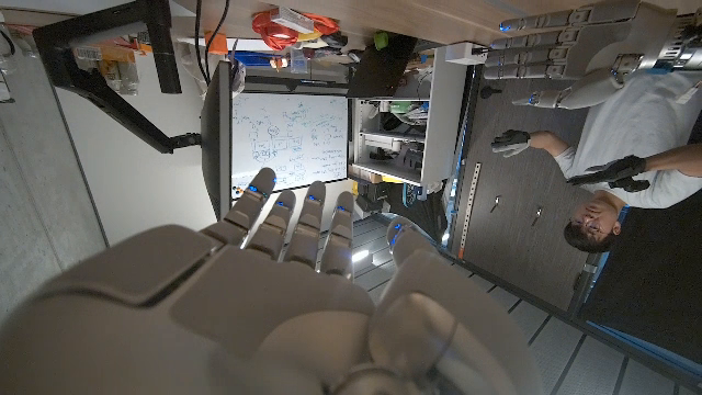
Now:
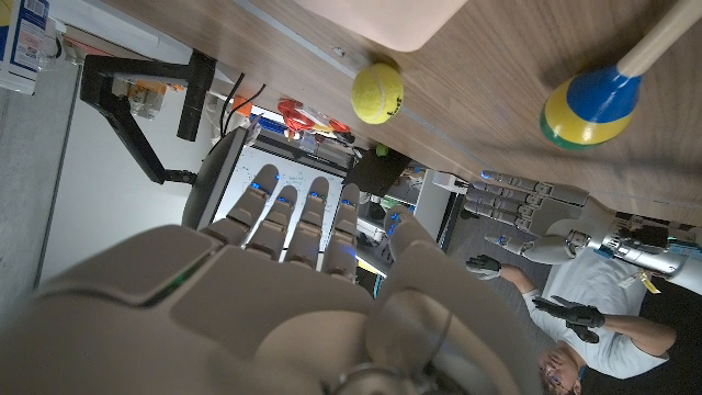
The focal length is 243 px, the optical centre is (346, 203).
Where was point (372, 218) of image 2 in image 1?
[386, 130]
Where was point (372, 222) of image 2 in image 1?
[387, 133]
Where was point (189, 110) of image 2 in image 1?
[161, 57]
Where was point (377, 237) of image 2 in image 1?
[395, 147]
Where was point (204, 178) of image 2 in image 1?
[208, 135]
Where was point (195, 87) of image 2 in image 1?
[155, 25]
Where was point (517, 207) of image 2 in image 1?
[547, 54]
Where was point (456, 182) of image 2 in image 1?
[474, 50]
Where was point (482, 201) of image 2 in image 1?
[504, 62]
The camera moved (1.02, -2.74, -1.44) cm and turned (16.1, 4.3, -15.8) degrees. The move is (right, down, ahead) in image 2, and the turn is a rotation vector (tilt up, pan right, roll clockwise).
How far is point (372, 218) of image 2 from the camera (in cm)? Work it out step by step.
Match in image 1: (386, 130)
Lens distortion: small
Corrected for the turn = (386, 130) rotated by (-16.1, -4.3, 15.8) degrees = (375, 210)
Parallax in y = 210 - 218 = -8 px, too small to triangulate
Estimated depth: about 278.2 cm
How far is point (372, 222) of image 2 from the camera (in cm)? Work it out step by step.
Match in image 1: (387, 133)
Lens distortion: small
Corrected for the turn = (387, 133) rotated by (-16.1, -4.3, 15.8) degrees = (375, 213)
Parallax in y = 213 - 222 = -9 px, too small to triangulate
Estimated depth: about 267.6 cm
